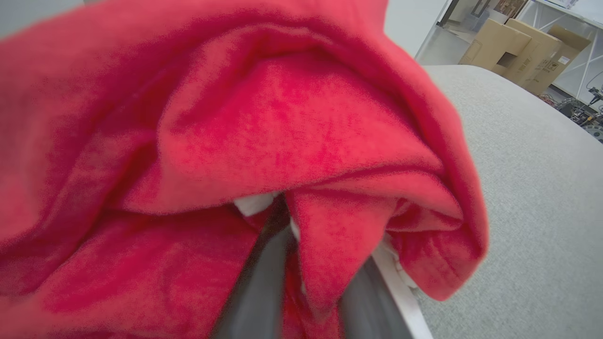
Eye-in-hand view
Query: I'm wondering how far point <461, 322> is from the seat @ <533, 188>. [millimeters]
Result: 226 mm or so.
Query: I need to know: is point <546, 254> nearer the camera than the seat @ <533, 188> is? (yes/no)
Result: Yes.
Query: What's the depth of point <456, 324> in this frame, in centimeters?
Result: Roughly 13.9 cm.
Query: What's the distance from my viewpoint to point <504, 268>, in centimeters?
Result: It's about 17.7 cm away.
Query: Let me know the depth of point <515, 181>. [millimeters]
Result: About 266 mm.
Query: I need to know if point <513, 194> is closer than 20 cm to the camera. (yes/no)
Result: No.
